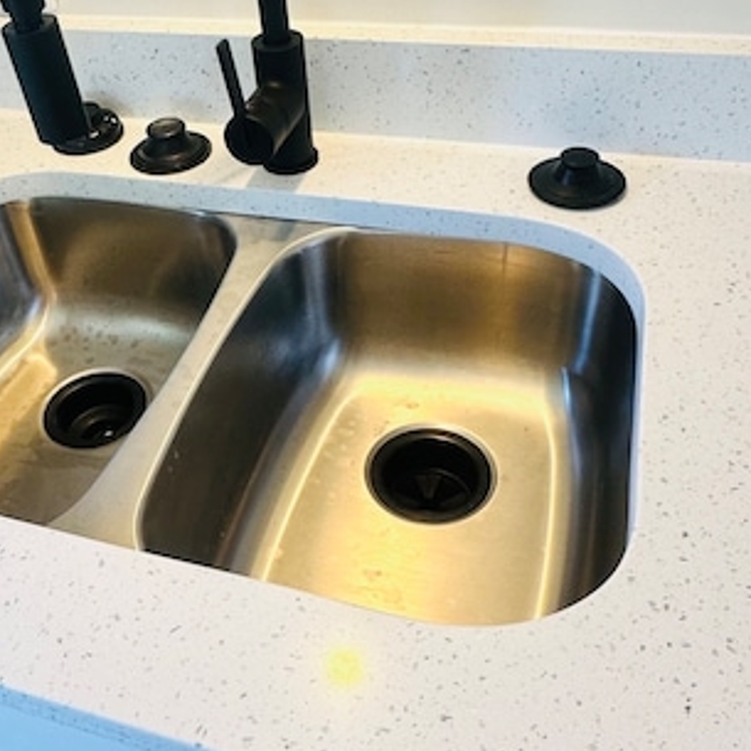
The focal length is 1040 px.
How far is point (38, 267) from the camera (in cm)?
99.1
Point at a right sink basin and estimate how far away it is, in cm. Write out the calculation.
Pixel: (409, 429)
Endpoints: (158, 464), (631, 400)
Span in pixels = √((631 - 158)² + (464 - 400)²) = 477 px
Real span ≈ 38.6 cm
Depth = focal length × real span / span in pixels = 1040 × 38.6 / 477 = 84.2 cm
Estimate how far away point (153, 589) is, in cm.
59.9
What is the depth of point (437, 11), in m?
0.85
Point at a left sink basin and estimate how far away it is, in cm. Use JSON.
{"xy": [6, 355], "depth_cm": 99.4}
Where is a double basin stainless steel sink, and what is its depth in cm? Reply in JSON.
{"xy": [247, 402], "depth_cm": 83.1}
